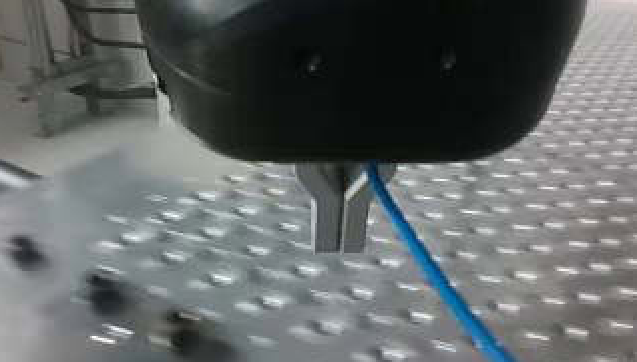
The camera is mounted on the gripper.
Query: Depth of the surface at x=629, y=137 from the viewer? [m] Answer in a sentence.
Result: The range from the camera to the surface at x=629, y=137 is 0.32 metres.
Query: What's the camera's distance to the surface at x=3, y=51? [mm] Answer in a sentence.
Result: From the viewpoint of this photo, the surface at x=3, y=51 is 2424 millimetres away.
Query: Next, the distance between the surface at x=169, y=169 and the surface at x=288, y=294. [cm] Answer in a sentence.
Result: A straight line from the surface at x=169, y=169 to the surface at x=288, y=294 would be 10 centimetres long.
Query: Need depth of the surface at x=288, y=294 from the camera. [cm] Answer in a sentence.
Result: The surface at x=288, y=294 has a depth from the camera of 19 centimetres.
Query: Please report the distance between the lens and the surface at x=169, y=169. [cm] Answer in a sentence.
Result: The camera is separated from the surface at x=169, y=169 by 26 centimetres.
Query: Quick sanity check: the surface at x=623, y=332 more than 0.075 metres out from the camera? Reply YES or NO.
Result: YES
